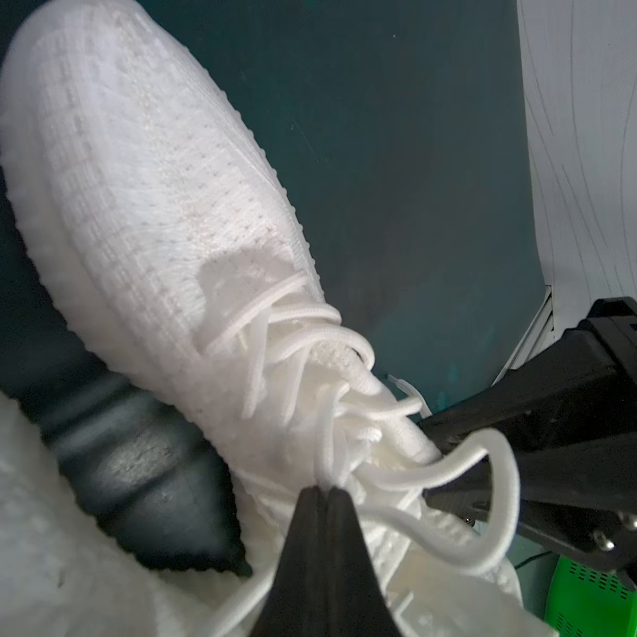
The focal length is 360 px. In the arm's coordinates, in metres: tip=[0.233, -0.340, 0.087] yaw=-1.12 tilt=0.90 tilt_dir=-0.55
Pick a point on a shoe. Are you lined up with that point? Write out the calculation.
Shoe: pixel (159, 226)
Spot straight below the gripper: (284, 487)
Offset right in the image: about -0.029 m
Offset up in the image: about 0.071 m
Image right, in the arm's axes = (cos(yaw), sin(yaw)) = (cos(-1.12), sin(-1.12)) = (0.436, -0.900)
Image up, in the arm's axes = (-sin(yaw), cos(yaw)) = (0.900, 0.436)
Move = offset right * image right + offset up * image up = -0.029 * (0.436, -0.900) + 0.071 * (0.900, 0.436) = (0.051, 0.057) m
Target = tip + move = (0.233, -0.340) + (0.051, 0.057) = (0.284, -0.283) m
Distance to move = sqrt(0.051^2 + 0.057^2) = 0.076 m
Lined up (within 0.02 m)? 0.076 >= 0.02, so no
